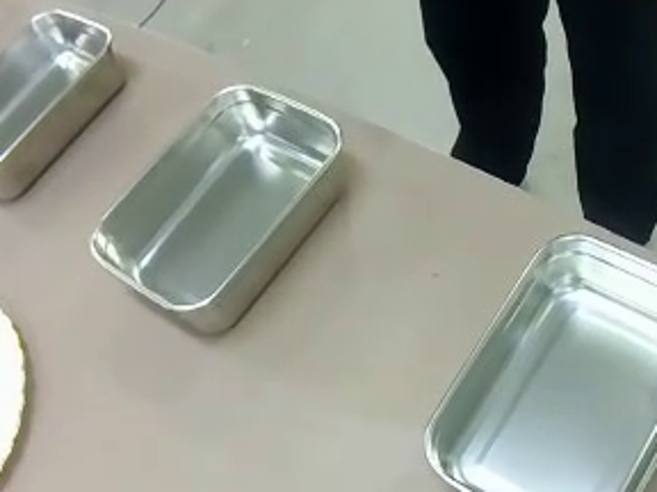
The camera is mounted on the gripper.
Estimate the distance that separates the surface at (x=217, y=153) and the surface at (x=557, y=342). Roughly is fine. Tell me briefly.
12in
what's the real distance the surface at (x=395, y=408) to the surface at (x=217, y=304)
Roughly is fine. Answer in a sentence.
That's roughly 6in.
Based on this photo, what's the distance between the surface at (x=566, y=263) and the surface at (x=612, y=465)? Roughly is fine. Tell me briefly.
Just about 5in.
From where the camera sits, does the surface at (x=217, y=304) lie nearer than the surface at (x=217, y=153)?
Yes
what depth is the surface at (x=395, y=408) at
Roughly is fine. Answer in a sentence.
The depth is 21in.
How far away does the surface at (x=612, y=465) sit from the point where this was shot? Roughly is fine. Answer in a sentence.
The depth is 19in.
